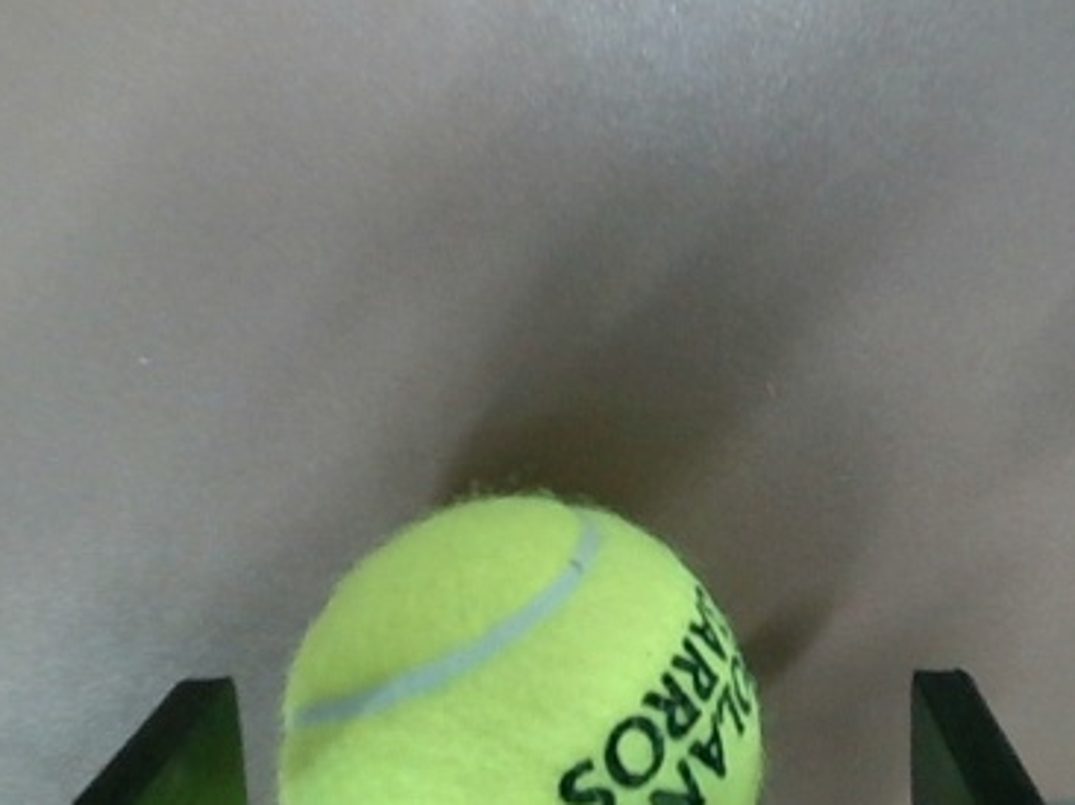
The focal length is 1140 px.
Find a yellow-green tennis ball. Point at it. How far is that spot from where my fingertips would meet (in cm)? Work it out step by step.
Where the fingertips would meet: at (578, 694), depth: about 16.4 cm
Yellow-green tennis ball: at (524, 744), depth: about 14.5 cm
Forward = object depth - fingertip depth = 14.5 - 16.4 = -1.9 cm
Right of the fingertips: about -0.6 cm
Down from the fingertips: about 0.0 cm
Straight-line distance = sqrt(forward^2 + right^2 + down^2) = sqrt((-1.9)^2 + (-0.6)^2 + 0.0^2) = 2.0 cm
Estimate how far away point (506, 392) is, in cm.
19.2
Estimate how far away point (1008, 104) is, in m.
0.187
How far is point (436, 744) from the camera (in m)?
0.145
